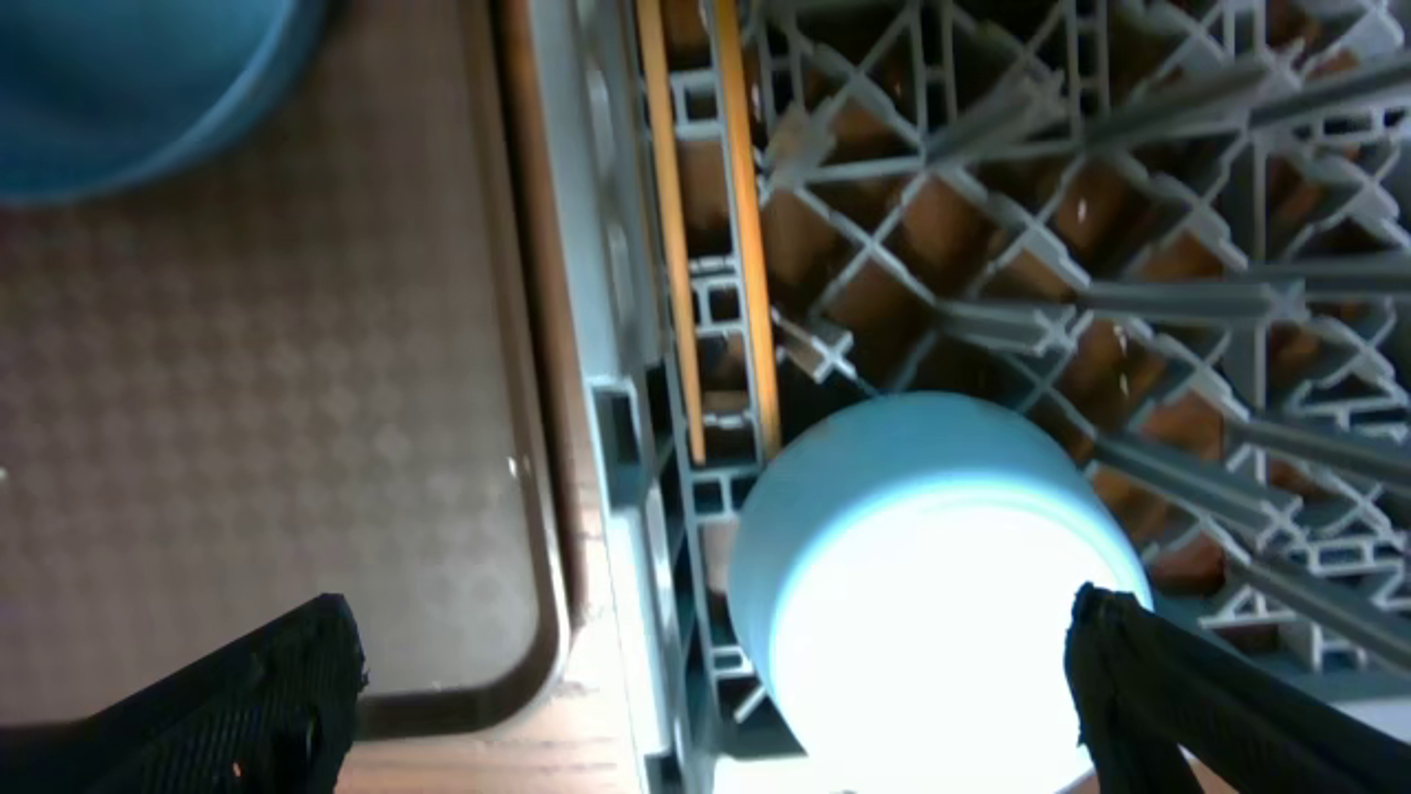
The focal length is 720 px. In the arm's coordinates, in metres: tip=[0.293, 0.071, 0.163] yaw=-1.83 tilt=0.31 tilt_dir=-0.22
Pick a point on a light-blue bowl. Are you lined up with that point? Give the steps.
Light-blue bowl: at (938, 585)
Where the gripper would land: (708, 442)
Gap right in the picture ≈ 0.057 m
Gap up in the picture ≈ -0.020 m
Picture right, in the arm's axes = (cos(yaw), sin(yaw)) = (cos(-1.83), sin(-1.83)) = (-0.256, -0.967)
Picture up, in the arm's axes = (-sin(yaw), cos(yaw)) = (0.967, -0.256)
Move = gap right × picture right + gap up × picture up = 0.057 × (-0.256, -0.967) + (-0.020) × (0.967, -0.256) = (-0.034, -0.050) m
Goal = tip + move = (0.293, 0.071) + (-0.034, -0.050) = (0.259, 0.021) m
Distance to move = √((-0.034)² + (-0.050)²) = 0.060 m
Lined up (within 0.02 m)? 0.060 ≥ 0.02, so no
